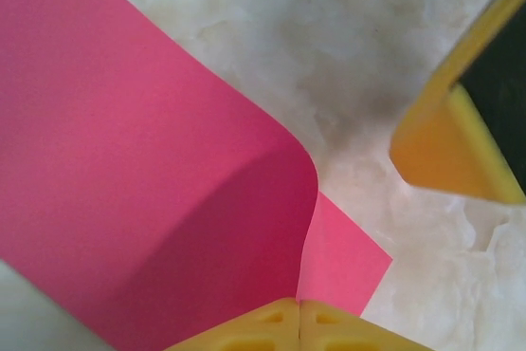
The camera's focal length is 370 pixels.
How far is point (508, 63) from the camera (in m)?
0.08
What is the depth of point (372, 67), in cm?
20.1
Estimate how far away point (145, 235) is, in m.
0.14
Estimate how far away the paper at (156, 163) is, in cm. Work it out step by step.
True size ≈ 10.4 cm
Endpoints: (48, 294), (224, 82)
Apparent size = sqrt((224 - 48)^2 + (294 - 82)^2) = 276 px
Distance from the camera = focal length * true size / apparent size = 370 * 10.4 / 276 = 13.9 cm
